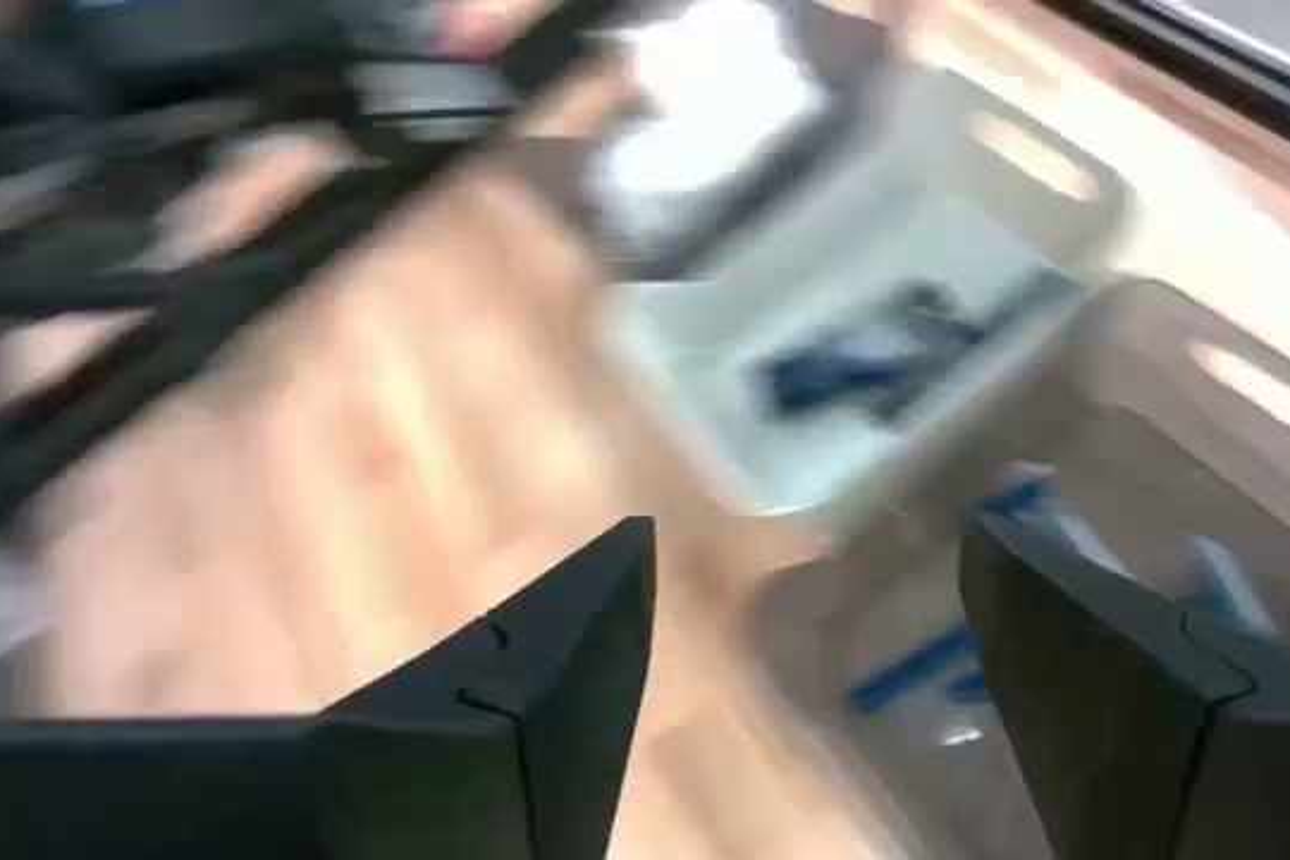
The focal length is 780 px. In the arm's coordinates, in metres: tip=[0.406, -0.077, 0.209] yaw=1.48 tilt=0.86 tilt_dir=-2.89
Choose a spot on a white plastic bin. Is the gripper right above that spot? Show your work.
White plastic bin: at (923, 211)
Going straight down, the gripper lands at: (987, 702)
Gap right in the image: about -0.003 m
Gap up in the image: about 0.233 m
Image right, in the arm's axes = (cos(yaw), sin(yaw)) = (cos(1.48), sin(1.48)) = (0.091, 0.996)
Image up, in the arm's axes = (-sin(yaw), cos(yaw)) = (-0.996, 0.091)
Move = gap right * image right + gap up * image up = -0.003 * (0.091, 0.996) + 0.233 * (-0.996, 0.091) = (-0.232, 0.018) m
Target = tip + move = (0.406, -0.077) + (-0.232, 0.018) = (0.174, -0.059) m
Length of the move = sqrt((-0.232)^2 + 0.018^2) = 0.233 m
Lined up (within 0.02 m)? 0.233 >= 0.02, so no
